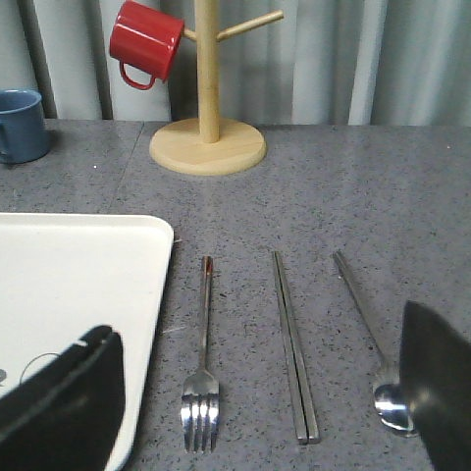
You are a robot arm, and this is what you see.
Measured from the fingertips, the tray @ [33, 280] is 35 centimeters away.
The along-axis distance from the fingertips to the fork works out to 17 centimeters.
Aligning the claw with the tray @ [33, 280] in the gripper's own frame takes 19 centimeters to the left and 12 centimeters down.
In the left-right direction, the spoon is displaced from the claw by 8 centimeters to the right.
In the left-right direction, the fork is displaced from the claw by 4 centimeters to the left.
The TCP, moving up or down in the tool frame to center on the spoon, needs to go 15 centimeters down.
